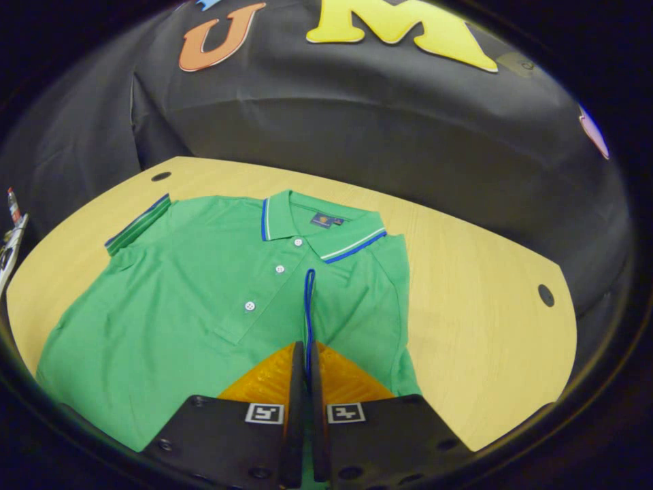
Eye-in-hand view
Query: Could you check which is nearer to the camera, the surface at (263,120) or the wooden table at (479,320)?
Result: The wooden table at (479,320).
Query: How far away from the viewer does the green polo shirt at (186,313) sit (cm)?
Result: 16.2 centimeters.
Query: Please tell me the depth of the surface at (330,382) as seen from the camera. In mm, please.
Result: 87 millimeters.
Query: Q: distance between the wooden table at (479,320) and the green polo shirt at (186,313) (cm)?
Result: 31.1 centimeters.
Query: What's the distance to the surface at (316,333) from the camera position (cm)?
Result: 16.9 centimeters.
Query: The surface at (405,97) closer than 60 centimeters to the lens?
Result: Yes.
